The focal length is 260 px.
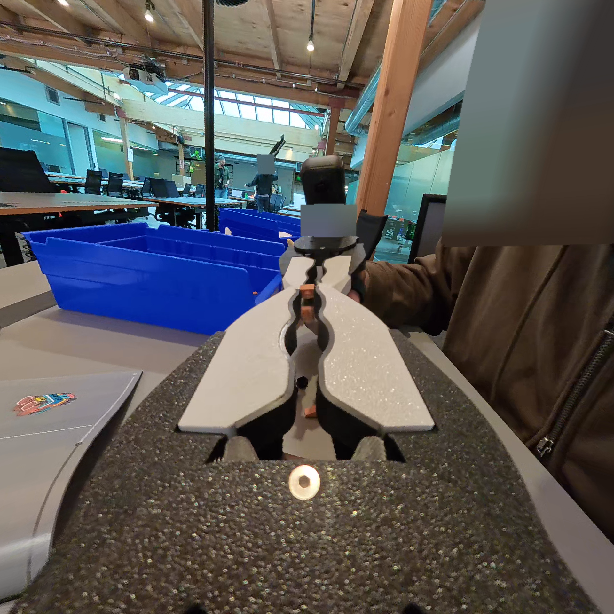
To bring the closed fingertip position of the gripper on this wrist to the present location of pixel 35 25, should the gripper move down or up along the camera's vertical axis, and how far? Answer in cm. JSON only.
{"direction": "up", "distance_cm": 474.9}

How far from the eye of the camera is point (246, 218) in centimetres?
88.3

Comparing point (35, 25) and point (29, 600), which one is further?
point (35, 25)

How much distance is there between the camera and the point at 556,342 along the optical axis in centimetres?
23.6

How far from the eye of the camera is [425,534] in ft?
0.142

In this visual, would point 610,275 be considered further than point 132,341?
No

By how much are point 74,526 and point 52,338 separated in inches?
13.80

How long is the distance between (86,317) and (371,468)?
43.0 cm

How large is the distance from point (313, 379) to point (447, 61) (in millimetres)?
4631

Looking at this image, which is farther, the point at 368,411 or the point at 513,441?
the point at 513,441

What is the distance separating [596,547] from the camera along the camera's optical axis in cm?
17.1

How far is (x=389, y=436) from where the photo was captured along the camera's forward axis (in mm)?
62

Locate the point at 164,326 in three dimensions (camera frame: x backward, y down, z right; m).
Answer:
(-0.349, 0.027, -0.193)

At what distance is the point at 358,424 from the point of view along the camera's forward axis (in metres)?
0.066

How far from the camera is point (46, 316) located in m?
0.337

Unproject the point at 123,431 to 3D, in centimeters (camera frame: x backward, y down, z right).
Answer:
(-6.3, 3.0, -4.5)

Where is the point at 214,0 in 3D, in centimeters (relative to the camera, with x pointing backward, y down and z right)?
(-126.4, -150.4, -45.4)

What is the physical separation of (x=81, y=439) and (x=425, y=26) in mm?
2138

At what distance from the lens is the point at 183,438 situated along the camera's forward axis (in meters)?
0.061

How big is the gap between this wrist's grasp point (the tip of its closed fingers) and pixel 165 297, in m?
0.256

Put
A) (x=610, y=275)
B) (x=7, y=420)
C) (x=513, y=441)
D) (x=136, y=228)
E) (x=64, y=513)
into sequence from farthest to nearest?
(x=136, y=228)
(x=513, y=441)
(x=610, y=275)
(x=7, y=420)
(x=64, y=513)

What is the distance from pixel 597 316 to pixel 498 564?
0.869ft

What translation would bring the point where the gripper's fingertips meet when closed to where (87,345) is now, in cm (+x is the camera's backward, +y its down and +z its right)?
(-15.0, 5.3, -25.0)

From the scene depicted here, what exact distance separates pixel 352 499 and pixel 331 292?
0.083 metres

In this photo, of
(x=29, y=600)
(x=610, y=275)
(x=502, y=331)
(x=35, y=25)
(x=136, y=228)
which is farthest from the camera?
(x=35, y=25)

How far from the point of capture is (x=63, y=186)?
4.243 m

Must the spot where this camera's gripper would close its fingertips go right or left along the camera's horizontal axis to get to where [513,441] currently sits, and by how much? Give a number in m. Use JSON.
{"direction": "right", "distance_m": 0.195}
